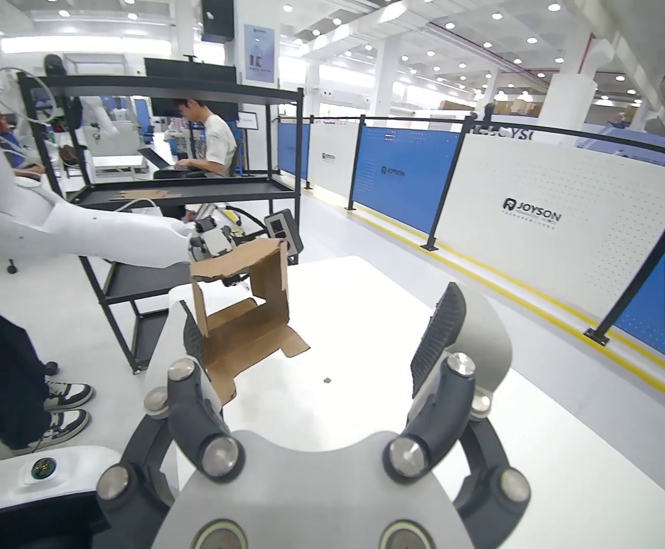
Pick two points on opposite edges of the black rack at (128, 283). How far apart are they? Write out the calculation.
Actual size ≈ 40.5 cm
Opposite edges: (166, 205), (177, 78)
Size in the image = √((177 - 166)² + (205 - 78)²) = 127 px
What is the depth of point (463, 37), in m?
3.586
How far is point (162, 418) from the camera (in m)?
0.076
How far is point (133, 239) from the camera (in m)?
0.413
